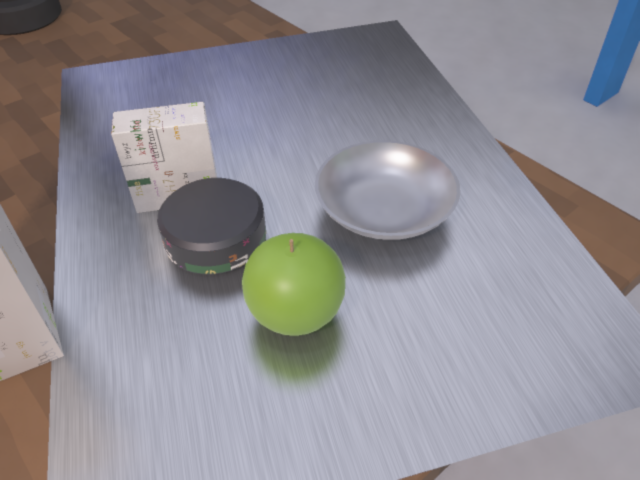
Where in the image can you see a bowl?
[387,189]

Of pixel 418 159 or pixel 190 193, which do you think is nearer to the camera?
pixel 190 193

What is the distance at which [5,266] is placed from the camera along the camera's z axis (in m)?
0.346

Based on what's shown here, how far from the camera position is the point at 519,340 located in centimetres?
42.2

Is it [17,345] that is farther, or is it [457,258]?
[457,258]

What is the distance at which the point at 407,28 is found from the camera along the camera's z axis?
6.696 ft

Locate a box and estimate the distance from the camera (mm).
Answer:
(162,150), 477 mm

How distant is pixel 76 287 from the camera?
0.461 metres

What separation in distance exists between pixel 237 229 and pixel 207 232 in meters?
0.023

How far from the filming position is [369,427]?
1.239 feet

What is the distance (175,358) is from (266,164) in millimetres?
221

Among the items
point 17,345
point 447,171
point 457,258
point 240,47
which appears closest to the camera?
point 17,345

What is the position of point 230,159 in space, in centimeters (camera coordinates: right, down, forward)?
(-8.7, -7.8, 57.0)

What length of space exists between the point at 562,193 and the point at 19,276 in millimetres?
442

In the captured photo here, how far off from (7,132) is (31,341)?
30.6 centimetres

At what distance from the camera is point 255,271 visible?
15.49 inches

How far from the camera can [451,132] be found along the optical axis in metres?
0.596

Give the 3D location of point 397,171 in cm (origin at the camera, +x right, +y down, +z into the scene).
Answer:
(7.1, -6.3, 54.2)

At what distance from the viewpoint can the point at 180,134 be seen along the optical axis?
0.469 metres
